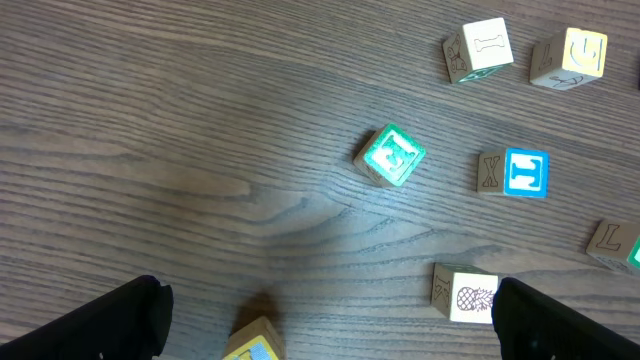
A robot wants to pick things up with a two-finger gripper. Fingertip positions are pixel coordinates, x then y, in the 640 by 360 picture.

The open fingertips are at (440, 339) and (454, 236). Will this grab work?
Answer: Yes

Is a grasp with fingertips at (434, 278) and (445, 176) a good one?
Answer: No

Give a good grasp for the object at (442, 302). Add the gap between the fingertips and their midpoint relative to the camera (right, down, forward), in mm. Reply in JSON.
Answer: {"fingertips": [[452, 340], [457, 235]], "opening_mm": 73, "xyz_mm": [94, 75, 226]}

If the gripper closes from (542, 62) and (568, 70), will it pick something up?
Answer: No

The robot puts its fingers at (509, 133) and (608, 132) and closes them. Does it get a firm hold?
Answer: No

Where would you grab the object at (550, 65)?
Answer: [[553, 112], [557, 21]]

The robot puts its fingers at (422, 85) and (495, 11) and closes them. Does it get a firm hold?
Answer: Yes

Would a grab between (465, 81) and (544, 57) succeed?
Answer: No

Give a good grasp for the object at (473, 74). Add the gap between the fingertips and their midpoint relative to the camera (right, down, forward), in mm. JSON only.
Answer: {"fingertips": [[438, 18], [494, 100]], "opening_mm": 72, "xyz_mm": [105, -88, 234]}

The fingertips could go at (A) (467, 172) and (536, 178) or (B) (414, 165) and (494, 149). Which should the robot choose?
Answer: A

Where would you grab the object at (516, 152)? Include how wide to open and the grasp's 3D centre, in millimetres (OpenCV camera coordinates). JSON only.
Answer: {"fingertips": [[498, 221], [506, 129]], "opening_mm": 67, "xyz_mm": [131, -4, 233]}

